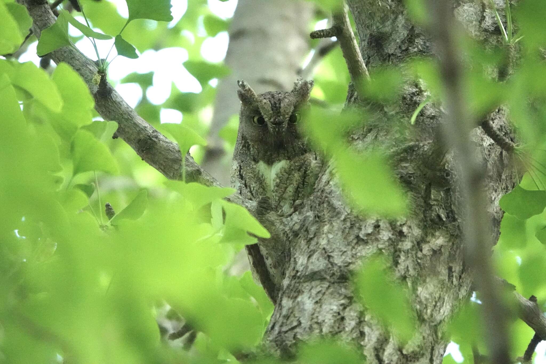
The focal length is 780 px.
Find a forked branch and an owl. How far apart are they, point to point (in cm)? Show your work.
Forked branch: pixel (347, 48), depth: about 58.7 cm
Owl: pixel (273, 162), depth: about 82.1 cm
Offset across the image: about 9.7 cm
Depth offset = 82.1 - 58.7 = 23.4 cm
Distance = sqrt(offset across the image^2 + depth offset^2) = sqrt(9.7^2 + 23.4^2) = 25.3 cm
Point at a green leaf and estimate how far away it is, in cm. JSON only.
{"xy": [385, 297], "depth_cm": 40.7}
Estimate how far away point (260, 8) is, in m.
0.999
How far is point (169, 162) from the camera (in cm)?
60.6
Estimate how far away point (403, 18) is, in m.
0.638
